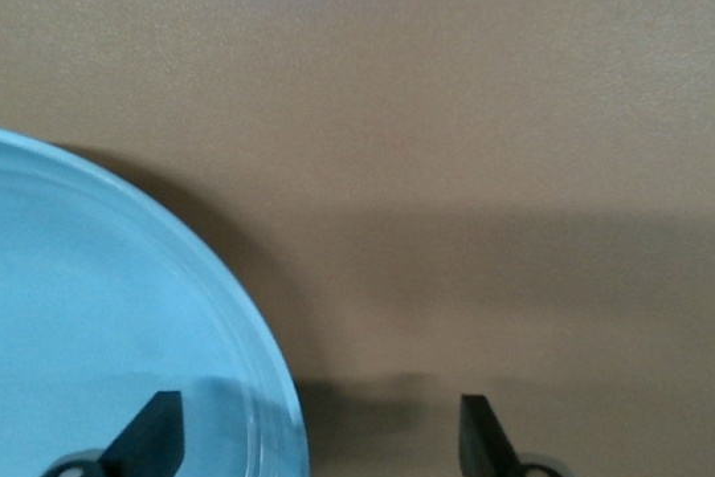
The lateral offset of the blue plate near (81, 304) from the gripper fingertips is 7 centimeters to the left.
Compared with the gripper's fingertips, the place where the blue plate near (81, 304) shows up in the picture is higher.
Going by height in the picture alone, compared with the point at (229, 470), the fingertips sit higher.
